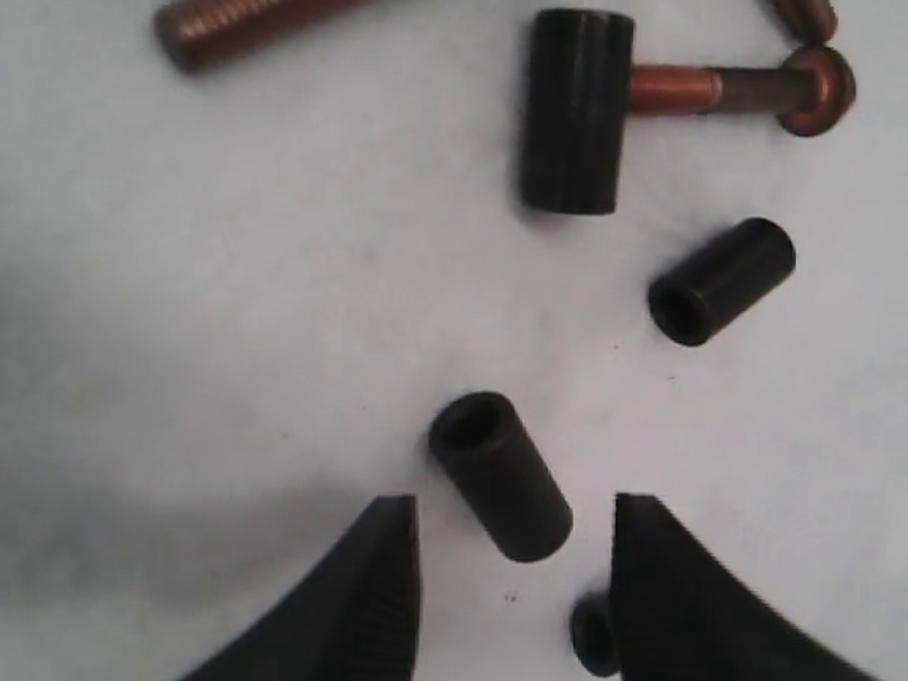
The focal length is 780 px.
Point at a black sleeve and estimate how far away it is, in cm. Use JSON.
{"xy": [501, 476], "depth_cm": 14.9}
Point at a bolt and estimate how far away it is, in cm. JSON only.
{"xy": [744, 87], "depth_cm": 17.0}
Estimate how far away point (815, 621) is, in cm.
29.0
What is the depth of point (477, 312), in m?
0.153
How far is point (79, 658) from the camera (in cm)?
12.1
